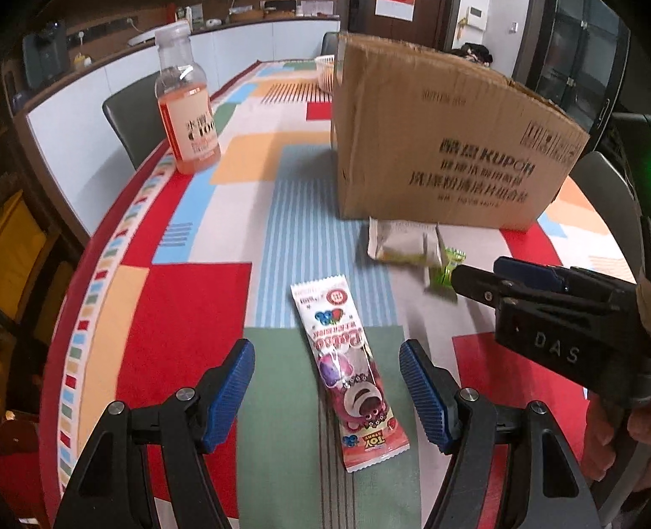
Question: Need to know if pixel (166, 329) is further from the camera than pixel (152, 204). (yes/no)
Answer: no

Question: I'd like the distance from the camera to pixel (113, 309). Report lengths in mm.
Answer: 166 millimetres

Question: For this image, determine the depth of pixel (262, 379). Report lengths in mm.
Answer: 149 millimetres

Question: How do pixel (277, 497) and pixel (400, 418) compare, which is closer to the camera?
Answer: pixel (277, 497)

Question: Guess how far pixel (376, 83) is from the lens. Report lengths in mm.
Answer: 128 millimetres

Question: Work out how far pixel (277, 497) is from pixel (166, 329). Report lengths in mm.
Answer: 139 millimetres

